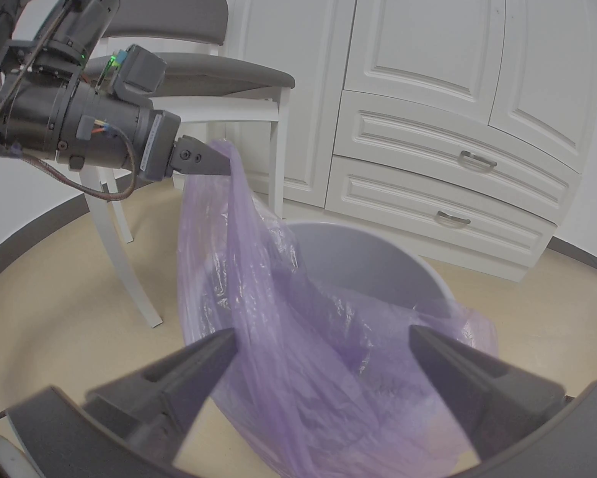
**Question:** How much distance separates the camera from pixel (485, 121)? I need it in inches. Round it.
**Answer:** 13

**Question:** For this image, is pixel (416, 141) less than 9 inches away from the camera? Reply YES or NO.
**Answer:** NO

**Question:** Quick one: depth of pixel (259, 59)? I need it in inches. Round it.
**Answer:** 18

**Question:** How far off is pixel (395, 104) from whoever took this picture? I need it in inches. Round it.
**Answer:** 16

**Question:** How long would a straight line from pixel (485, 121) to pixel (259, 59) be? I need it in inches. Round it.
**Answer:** 26

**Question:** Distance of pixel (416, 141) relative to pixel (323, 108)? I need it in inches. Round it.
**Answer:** 11

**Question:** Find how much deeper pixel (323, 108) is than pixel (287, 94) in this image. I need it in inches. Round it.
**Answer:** 6

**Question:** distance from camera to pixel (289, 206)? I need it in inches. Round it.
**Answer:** 28

